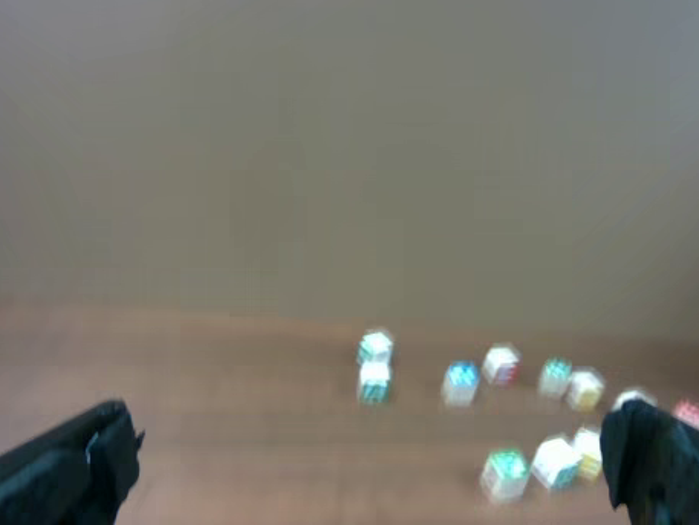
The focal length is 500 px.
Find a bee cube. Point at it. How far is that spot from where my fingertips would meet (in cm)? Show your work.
Where the fingertips would meet: at (373, 426), depth ≈ 9.5 cm
Bee cube: at (459, 388), depth ≈ 58.2 cm
Ahead = object depth - fingertip depth = 58.2 - 9.5 = 48.7 cm
Right of the fingertips ≈ 9.6 cm
Down from the fingertips ≈ 12.7 cm
Total distance = √(ahead² + right² + down²) = √(48.7² + 9.6² + 12.7²) = 51.2 cm
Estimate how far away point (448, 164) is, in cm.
64.2
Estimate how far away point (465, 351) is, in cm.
68.8
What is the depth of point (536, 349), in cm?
72.3
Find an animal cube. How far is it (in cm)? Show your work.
Location: (507, 470)
Opposite edges: (481, 476), (528, 476)
Span in the image = 528 - 481 = 47 px
Actual span ≈ 4.6 cm
Depth = focal length · actual span / span in the image = 500 · 4.6 / 47 = 48.9 cm
